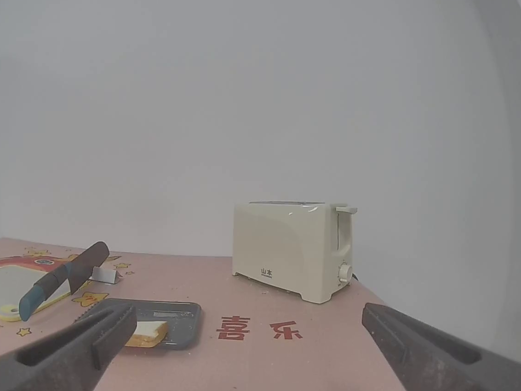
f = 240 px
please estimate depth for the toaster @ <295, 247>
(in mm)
389 millimeters
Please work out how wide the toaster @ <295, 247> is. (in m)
0.153 meters
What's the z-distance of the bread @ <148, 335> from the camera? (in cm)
20.9 centimeters
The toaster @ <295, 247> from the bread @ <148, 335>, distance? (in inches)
10.2 inches
